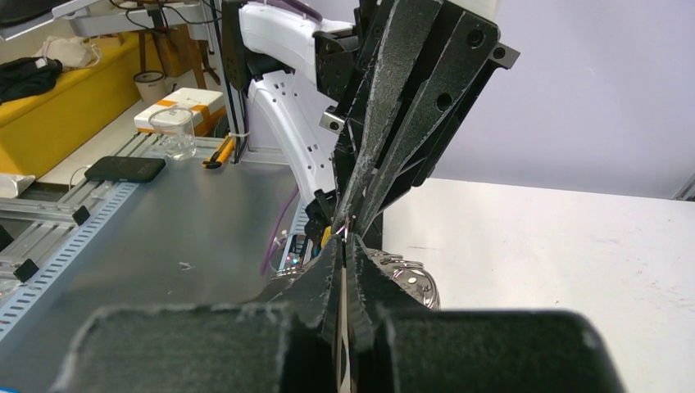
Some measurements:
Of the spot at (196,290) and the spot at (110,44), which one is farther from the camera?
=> the spot at (110,44)
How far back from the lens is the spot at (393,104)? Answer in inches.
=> 6.9 inches
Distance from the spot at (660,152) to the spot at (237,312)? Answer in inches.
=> 38.6 inches
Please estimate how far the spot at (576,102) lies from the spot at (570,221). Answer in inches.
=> 9.2 inches
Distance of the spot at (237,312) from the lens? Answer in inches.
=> 1.3 inches
